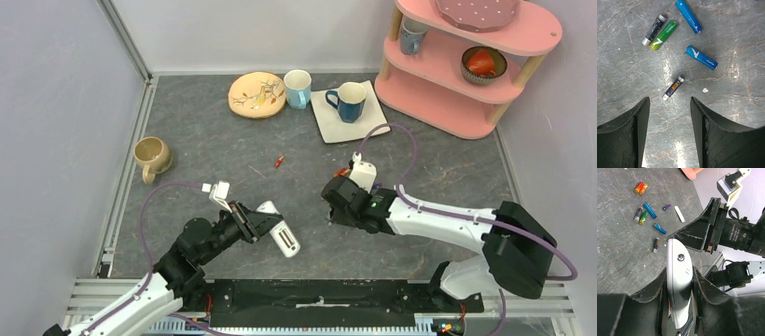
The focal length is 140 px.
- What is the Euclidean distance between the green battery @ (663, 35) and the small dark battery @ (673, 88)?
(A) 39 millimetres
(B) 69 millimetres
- B
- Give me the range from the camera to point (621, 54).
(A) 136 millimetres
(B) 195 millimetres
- B
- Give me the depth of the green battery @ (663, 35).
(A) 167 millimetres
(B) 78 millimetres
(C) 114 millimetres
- A
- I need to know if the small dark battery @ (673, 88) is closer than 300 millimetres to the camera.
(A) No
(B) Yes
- B
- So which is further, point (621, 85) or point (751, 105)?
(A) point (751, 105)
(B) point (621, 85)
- B
